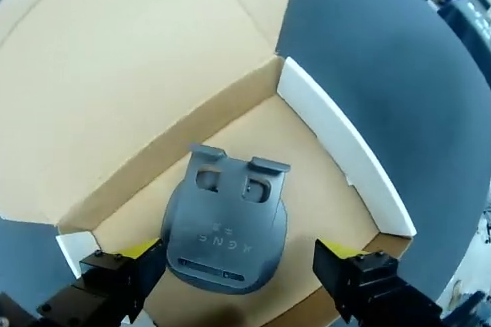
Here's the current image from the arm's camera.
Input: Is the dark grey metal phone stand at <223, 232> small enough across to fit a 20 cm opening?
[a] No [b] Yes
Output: [b] Yes
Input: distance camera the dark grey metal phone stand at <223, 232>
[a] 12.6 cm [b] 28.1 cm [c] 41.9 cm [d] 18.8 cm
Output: [a] 12.6 cm
